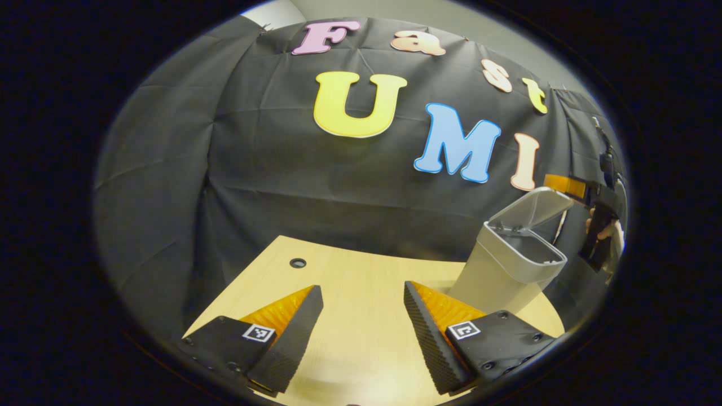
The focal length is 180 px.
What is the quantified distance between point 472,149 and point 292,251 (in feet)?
2.902

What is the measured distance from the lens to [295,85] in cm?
57.9

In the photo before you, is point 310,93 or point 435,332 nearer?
point 435,332

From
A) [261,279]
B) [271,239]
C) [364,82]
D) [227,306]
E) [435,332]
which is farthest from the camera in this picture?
[271,239]

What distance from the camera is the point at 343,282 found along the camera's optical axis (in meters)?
0.507

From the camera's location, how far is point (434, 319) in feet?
0.251

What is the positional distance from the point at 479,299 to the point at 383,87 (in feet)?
2.846

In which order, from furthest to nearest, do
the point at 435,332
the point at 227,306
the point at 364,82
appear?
the point at 364,82 > the point at 227,306 > the point at 435,332

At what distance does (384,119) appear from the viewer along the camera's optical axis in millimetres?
625

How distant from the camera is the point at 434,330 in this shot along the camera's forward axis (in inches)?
2.58

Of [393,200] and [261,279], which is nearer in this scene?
[261,279]

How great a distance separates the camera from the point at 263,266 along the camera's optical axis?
0.497m

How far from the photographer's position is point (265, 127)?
62.1 cm

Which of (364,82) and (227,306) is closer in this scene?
(227,306)

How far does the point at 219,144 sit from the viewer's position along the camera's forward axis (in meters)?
0.613

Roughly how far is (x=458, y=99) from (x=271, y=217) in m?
1.035

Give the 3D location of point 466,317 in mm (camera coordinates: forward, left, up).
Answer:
(71, -60, -70)

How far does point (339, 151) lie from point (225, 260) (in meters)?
0.901

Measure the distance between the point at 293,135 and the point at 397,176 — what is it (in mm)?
464

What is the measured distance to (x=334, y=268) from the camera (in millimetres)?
568

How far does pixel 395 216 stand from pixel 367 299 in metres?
0.403

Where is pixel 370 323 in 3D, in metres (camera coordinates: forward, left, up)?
(0.363, -0.024, -0.329)

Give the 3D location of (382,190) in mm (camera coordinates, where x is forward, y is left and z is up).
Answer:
(708, -87, 78)
